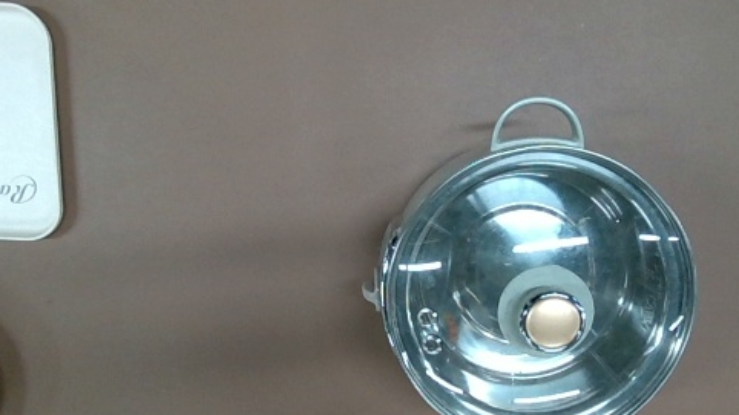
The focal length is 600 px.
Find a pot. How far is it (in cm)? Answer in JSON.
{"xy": [532, 288], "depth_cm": 42.3}
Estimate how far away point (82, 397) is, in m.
0.622
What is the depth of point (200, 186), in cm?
58.1
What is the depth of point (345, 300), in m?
0.603
